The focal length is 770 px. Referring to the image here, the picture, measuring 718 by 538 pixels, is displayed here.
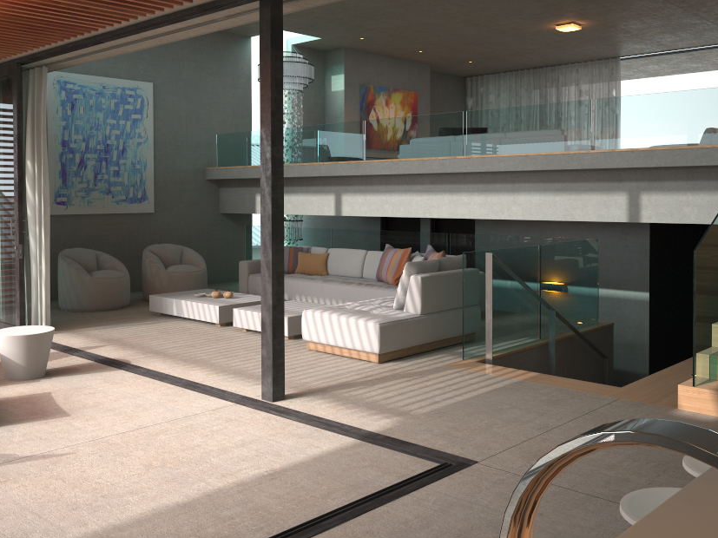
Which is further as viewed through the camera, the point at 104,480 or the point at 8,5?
the point at 8,5

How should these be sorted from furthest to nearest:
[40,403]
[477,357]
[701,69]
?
[701,69], [477,357], [40,403]

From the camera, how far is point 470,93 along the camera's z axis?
1794 cm

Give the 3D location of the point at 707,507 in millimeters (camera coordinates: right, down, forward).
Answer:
(666, 454, 1518)

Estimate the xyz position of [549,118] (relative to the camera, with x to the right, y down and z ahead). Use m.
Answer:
(2.16, -1.71, 8.65)

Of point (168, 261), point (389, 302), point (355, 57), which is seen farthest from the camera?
point (355, 57)

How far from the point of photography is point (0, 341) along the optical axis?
6271mm

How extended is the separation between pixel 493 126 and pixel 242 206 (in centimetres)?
500

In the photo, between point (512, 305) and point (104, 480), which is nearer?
point (104, 480)

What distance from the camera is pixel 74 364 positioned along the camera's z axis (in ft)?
22.8

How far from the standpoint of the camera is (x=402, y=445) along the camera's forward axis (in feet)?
15.3

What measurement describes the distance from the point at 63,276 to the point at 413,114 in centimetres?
843

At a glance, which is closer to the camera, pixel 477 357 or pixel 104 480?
pixel 104 480

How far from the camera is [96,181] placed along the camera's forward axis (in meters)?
11.3

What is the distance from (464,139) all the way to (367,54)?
4.14 m

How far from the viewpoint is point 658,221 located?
8.01 m

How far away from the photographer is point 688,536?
4.56 ft

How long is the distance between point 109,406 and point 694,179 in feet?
19.4

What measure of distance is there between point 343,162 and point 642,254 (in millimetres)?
4098

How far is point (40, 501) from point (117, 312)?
20.3ft

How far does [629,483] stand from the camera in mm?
4093

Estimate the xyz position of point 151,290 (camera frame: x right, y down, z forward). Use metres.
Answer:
(-2.91, 0.29, 10.77)

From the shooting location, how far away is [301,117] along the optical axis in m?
13.4
